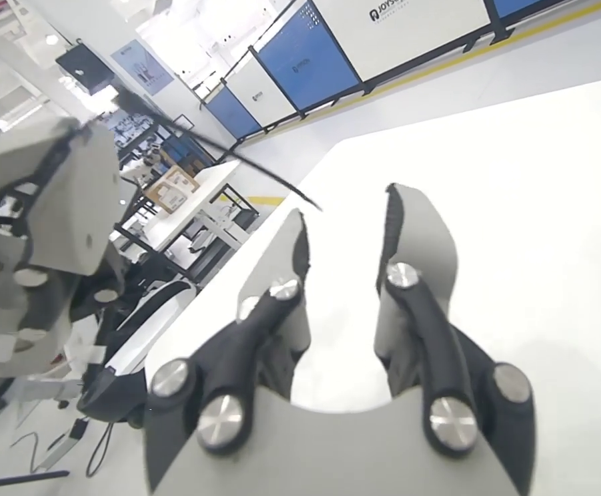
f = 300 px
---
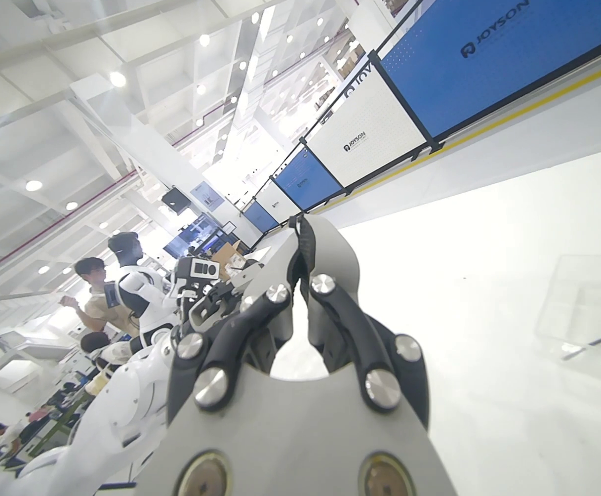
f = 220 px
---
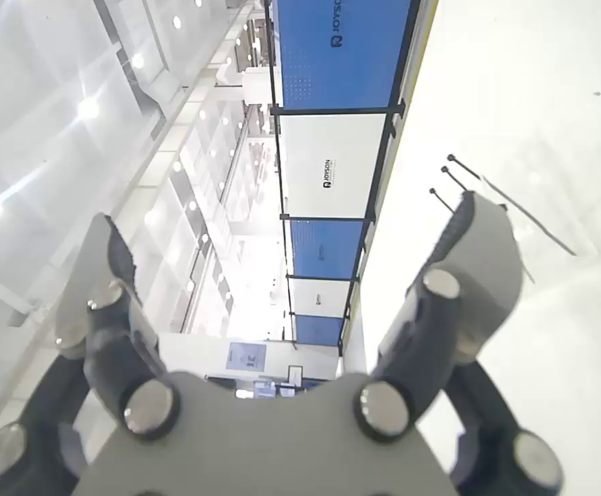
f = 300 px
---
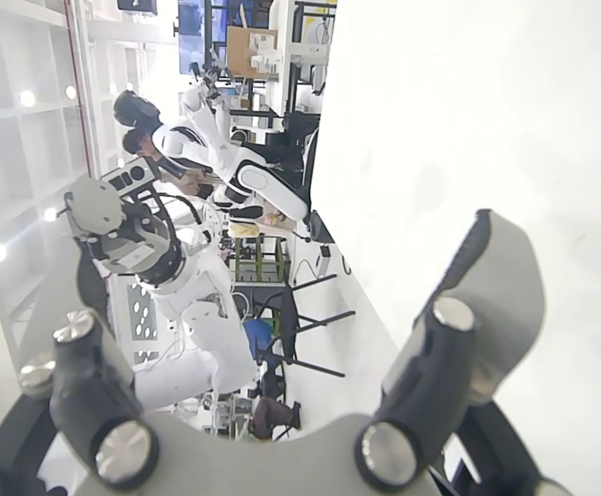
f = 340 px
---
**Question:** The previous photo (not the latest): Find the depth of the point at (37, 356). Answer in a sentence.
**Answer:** The photo places the point at (37, 356) at a depth of 3.27 meters.

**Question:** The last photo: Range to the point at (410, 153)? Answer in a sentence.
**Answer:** The distance from the camera to the point at (410, 153) comes out to 0.34 meters.

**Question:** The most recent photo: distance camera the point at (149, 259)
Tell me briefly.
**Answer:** The point at (149, 259) sits 0.37 meters from the camera.

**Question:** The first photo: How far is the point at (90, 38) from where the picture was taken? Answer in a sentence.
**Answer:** The range from the camera to the point at (90, 38) is 3.31 meters.

